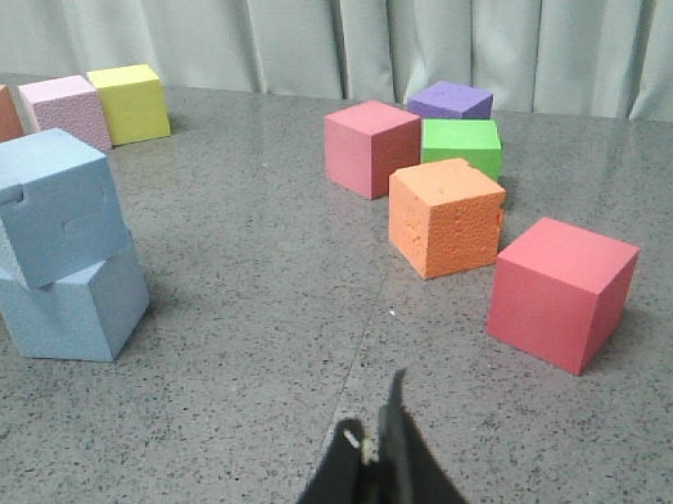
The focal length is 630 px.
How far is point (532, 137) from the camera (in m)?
0.666
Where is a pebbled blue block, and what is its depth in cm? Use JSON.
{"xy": [39, 191], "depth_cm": 32.7}
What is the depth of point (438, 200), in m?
0.422
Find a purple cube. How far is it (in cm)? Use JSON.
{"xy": [450, 101], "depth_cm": 58.0}
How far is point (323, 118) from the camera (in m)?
0.711
